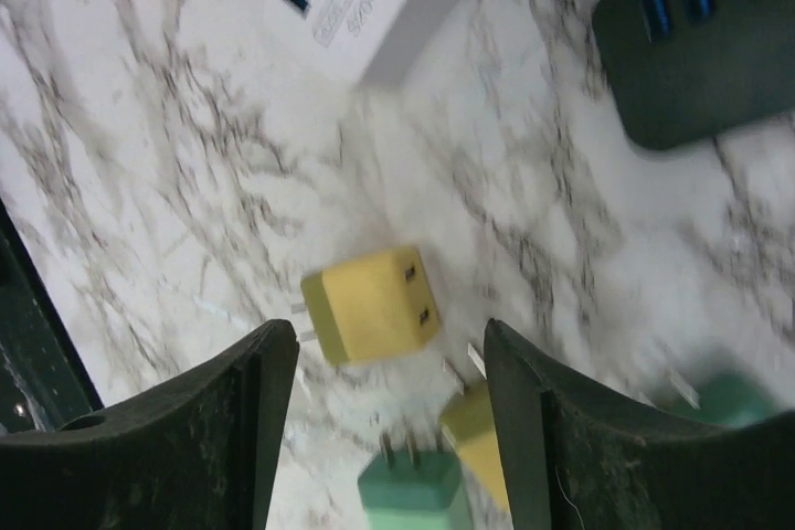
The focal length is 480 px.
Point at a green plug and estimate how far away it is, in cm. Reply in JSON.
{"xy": [413, 494], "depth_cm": 19.8}
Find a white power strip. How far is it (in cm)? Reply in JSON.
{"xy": [358, 39], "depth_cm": 15.6}
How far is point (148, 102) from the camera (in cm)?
24.3
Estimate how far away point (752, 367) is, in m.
0.158
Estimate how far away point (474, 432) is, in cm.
17.6
